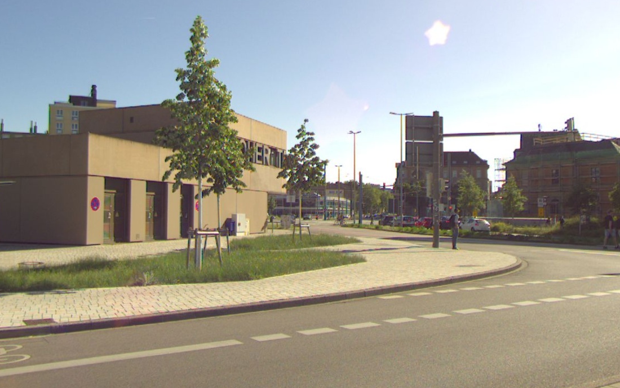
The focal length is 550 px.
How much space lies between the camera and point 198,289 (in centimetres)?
992

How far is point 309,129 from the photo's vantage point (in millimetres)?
26977

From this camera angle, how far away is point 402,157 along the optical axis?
88.3 feet

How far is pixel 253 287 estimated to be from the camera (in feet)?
32.6

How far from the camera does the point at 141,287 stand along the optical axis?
33.0 ft

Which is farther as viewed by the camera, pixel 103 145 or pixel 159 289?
pixel 103 145

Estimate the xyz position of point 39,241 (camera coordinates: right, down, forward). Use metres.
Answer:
(-11.48, 1.92, 22.67)

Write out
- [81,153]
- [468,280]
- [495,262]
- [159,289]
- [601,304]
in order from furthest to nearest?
1. [81,153]
2. [495,262]
3. [468,280]
4. [159,289]
5. [601,304]

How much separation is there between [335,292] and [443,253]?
1010 centimetres

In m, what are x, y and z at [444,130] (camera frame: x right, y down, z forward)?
(6.32, -2.90, 27.03)

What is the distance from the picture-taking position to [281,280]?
11358 mm

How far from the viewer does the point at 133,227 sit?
25.5m

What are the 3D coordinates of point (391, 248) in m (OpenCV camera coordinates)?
(3.02, 1.99, 21.22)

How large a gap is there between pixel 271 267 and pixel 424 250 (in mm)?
8776

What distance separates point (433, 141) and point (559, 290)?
55.5 feet

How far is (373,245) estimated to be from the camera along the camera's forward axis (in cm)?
2334

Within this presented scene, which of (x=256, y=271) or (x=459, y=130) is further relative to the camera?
(x=459, y=130)

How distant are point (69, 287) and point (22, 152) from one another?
16293 millimetres

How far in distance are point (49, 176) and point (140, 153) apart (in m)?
4.39

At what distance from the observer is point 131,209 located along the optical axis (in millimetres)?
25406

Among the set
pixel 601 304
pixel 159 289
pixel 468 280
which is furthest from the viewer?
pixel 468 280

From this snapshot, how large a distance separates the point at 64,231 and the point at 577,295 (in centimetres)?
1972

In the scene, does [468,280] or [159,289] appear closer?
[159,289]
